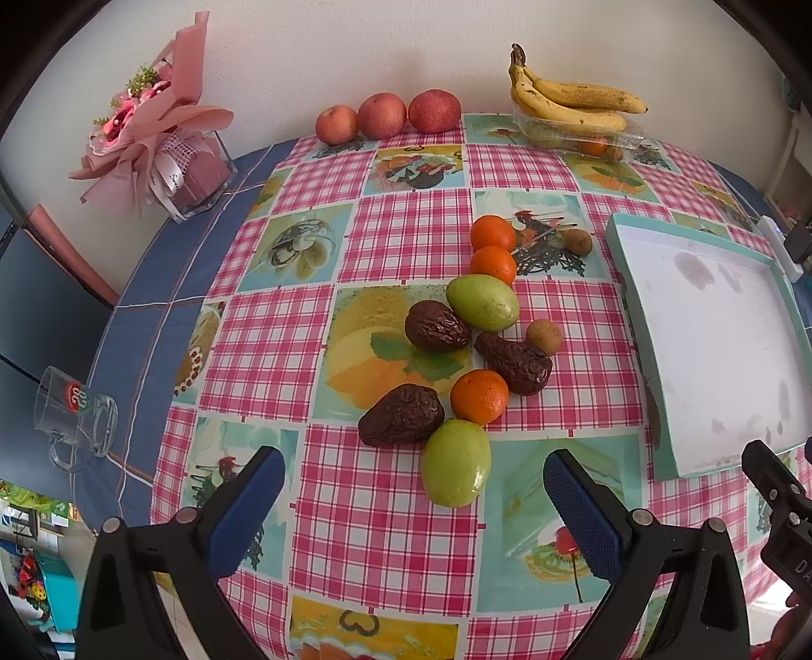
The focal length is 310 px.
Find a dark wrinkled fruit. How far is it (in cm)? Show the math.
Pixel: (410, 413)
Opposite edges: (397, 386), (403, 443)
Size in the image = sqrt((403 - 397)^2 + (443 - 386)^2) = 57 px
True size ≈ 3.5 cm
Distance = focal length * true size / size in the image = 310 * 3.5 / 57 = 19.0 cm
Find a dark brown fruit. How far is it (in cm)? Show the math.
Pixel: (432, 326)
Opposite edges: (411, 306), (454, 349)
Size in the image = sqrt((454 - 411)^2 + (349 - 306)^2) = 61 px
True size ≈ 4.1 cm
Distance = focal length * true size / size in the image = 310 * 4.1 / 61 = 20.8 cm
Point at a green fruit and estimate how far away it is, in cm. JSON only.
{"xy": [458, 450], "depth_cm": 16.1}
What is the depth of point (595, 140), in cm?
27.3
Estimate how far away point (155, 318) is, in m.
0.31
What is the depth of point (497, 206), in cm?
28.1
